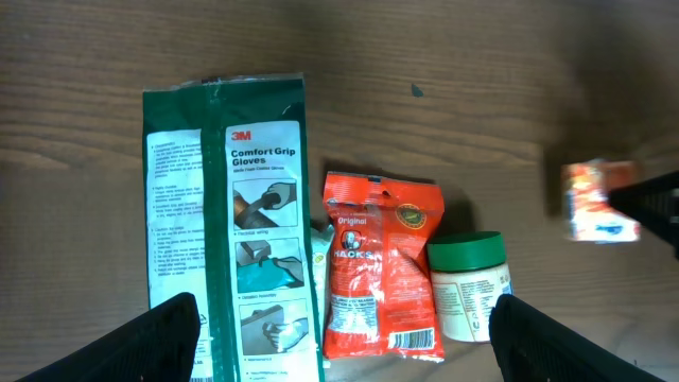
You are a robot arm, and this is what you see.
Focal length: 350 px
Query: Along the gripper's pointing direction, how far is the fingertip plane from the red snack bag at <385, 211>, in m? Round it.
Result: 0.19 m
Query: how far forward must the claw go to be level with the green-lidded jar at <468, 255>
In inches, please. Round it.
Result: 6 in
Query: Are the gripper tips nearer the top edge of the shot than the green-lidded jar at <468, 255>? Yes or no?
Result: no
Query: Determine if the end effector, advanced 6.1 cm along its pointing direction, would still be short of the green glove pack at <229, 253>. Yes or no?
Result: yes
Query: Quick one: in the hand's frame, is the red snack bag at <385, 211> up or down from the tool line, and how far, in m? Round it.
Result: down 0.08 m
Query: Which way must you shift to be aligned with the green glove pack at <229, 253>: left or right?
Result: left
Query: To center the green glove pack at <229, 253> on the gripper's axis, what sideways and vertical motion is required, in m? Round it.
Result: left 0.09 m, then down 0.09 m
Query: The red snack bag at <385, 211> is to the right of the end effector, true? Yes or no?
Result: yes
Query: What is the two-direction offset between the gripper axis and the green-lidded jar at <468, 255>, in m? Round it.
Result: right 0.10 m, then down 0.10 m
